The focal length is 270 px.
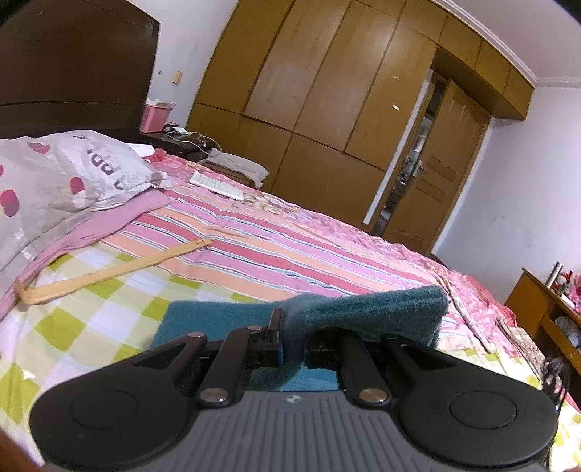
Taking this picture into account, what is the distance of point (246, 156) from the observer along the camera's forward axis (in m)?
1.991

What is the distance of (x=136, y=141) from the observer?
99.1 centimetres

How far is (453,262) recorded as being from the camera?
2.605m

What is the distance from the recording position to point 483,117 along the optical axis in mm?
2235

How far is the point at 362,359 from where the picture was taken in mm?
78

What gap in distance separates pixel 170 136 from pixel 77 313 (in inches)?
45.98

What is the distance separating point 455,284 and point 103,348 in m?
1.232

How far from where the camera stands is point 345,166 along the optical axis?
205.2cm

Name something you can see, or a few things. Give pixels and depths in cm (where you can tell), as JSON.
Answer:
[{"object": "white remote", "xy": [216, 185], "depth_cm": 94.3}, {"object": "yellow strap", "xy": [109, 272], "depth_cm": 35.1}, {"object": "sweater", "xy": [367, 312], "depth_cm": 10.2}, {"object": "grey pillow", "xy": [55, 182]}, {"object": "dark headboard", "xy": [73, 62]}, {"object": "side cabinet", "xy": [545, 312]}]

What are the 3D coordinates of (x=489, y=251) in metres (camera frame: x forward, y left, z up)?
(2.118, -1.898, 0.006)

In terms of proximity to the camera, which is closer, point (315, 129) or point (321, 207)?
point (315, 129)

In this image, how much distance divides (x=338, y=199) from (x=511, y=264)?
5.485 ft

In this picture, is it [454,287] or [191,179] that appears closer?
[191,179]

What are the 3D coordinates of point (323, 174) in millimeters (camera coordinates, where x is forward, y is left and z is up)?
(2072, -244, 615)

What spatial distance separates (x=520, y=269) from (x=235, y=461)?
8.330 feet

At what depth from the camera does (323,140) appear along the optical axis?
196.0cm

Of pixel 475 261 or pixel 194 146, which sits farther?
pixel 475 261

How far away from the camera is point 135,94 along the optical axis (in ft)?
2.808
